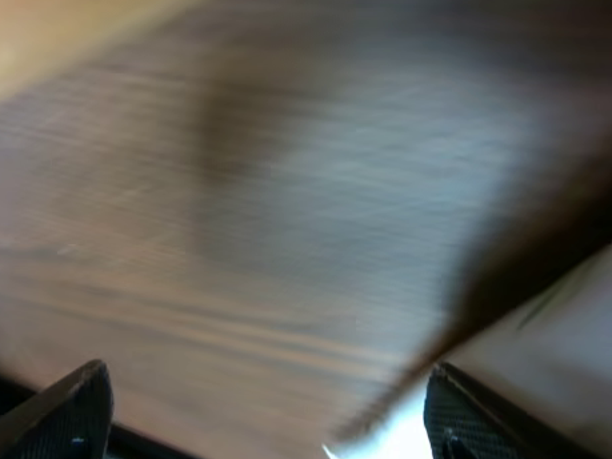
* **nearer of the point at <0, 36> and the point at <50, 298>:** point at <0, 36>
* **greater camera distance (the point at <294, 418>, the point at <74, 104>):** point at <294, 418>
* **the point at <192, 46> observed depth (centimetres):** 8.0
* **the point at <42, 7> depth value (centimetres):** 8.5
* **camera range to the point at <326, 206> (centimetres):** 9.8
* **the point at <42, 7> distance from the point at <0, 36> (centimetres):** 1.8
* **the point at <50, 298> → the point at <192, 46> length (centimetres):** 15.5
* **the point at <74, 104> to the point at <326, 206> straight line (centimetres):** 6.6
